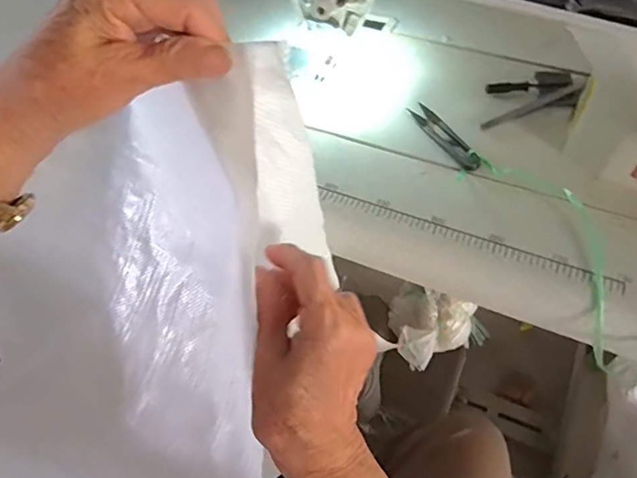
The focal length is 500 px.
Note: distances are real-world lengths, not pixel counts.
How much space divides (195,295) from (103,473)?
152 mm

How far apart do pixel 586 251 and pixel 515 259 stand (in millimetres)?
56

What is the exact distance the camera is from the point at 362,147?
1.570ft

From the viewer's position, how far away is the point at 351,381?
0.933ft

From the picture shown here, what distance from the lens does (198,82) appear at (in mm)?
253

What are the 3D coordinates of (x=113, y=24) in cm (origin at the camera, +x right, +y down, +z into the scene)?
(-9.3, -9.8, 23.0)

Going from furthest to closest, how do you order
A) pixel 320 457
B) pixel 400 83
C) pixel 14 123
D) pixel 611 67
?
pixel 400 83 → pixel 611 67 → pixel 320 457 → pixel 14 123

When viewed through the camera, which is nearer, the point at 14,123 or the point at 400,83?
the point at 14,123

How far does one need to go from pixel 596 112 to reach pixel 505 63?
13.3 centimetres

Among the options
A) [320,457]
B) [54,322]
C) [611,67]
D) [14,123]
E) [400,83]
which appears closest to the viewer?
[14,123]

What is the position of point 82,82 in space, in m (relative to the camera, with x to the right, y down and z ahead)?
(-0.107, -0.071, 0.229)

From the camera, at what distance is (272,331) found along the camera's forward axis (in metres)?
0.282

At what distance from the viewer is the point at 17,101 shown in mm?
231

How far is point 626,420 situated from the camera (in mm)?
842

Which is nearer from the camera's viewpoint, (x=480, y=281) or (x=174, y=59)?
(x=174, y=59)

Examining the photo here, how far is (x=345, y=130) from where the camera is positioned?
19.94 inches

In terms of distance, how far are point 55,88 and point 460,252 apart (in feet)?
1.010

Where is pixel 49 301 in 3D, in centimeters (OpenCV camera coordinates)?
(-24.0, 5.6, 44.7)

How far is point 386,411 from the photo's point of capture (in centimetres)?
93.4

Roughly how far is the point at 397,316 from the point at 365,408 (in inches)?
13.12

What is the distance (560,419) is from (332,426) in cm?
79.5

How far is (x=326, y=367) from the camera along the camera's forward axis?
10.47 inches
